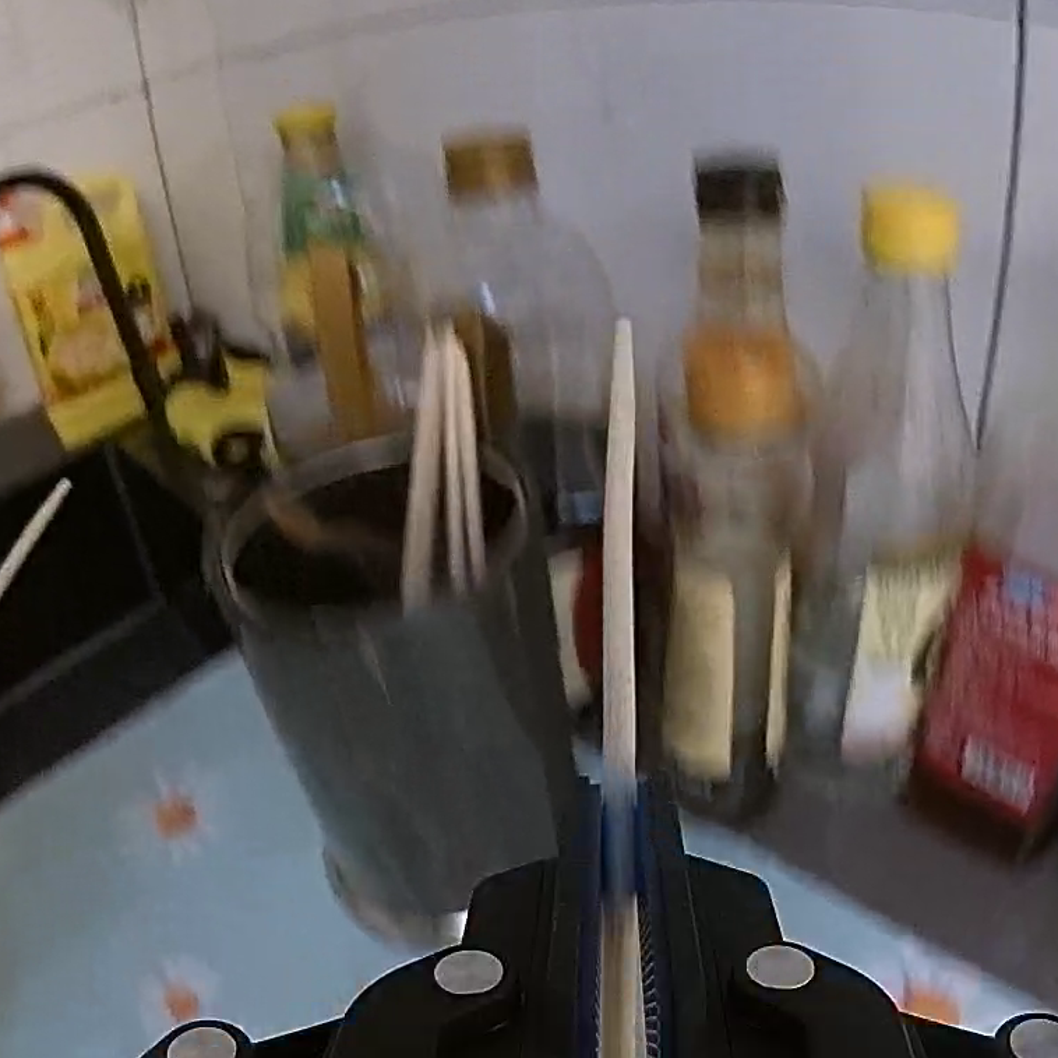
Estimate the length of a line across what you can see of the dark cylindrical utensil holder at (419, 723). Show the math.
Physical span: about 9.4 cm
Opposite edges: (279, 737), (554, 627)
Span in pixels = sqrt((554 - 279)^2 + (737 - 627)^2) = 296 px
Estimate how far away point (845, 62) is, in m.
0.262
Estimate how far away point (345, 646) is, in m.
0.224
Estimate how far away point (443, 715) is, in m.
0.248
